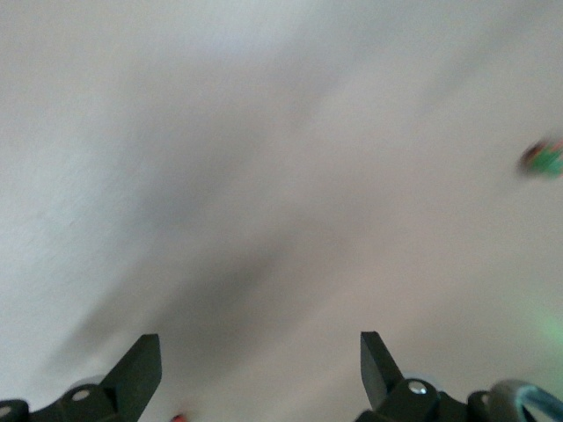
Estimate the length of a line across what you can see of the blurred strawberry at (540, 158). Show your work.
Physical size ~ 3.3 cm
Edges: (540, 141), (540, 176)
Size in the image = 176 - 141 = 35 px
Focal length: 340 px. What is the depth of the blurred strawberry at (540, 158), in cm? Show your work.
Distance from the camera = focal length * physical size / size in the image = 340 * 3.3 / 35 = 32.1 cm
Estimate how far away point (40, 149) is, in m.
0.255
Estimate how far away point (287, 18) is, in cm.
23.4
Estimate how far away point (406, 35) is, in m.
0.249
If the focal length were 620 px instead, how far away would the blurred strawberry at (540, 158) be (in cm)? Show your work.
Distance from the camera = focal length * physical size / size in the image = 620 * 3.3 / 35 = 58.5 cm
